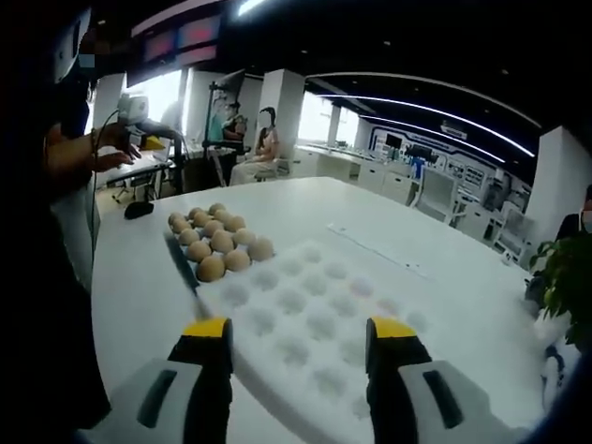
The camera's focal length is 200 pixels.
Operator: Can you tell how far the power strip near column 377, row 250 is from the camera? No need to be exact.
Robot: Approx. 45 centimeters.
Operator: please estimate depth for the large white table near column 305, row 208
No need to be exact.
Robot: Approx. 64 centimeters.
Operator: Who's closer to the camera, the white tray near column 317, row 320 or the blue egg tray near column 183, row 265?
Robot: The white tray.
